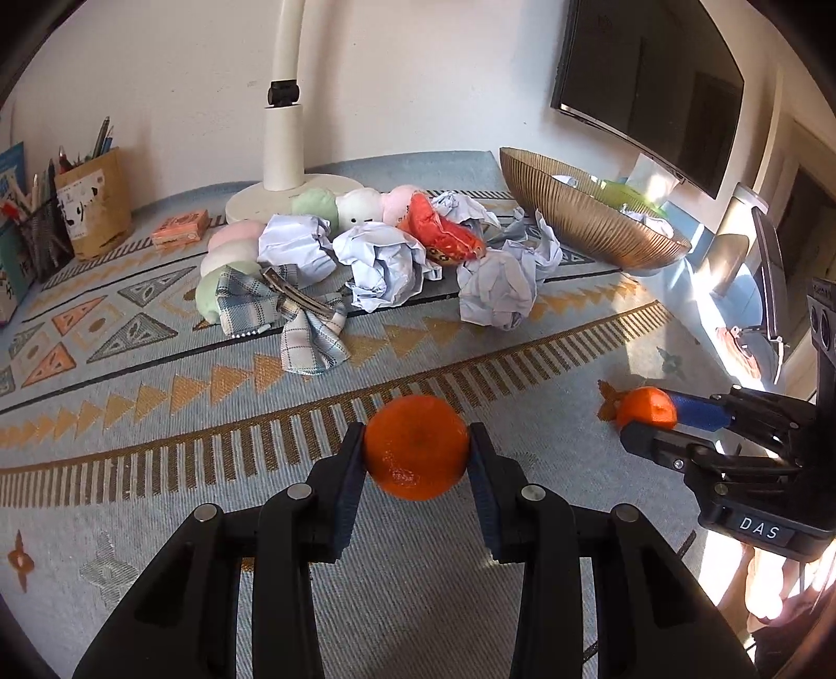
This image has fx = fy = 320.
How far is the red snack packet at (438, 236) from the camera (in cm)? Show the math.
Physical span ≈ 4.4 cm
Endpoints: (408, 211), (467, 259)
Apparent span = √((467 − 408)² + (259 − 211)²) = 76 px
Distance from the camera = focal length × physical span ÷ apparent span = 320 × 4.4 ÷ 76 = 18.5 cm
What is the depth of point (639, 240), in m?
0.229
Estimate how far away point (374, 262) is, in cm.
16.6
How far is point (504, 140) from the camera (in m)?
0.448
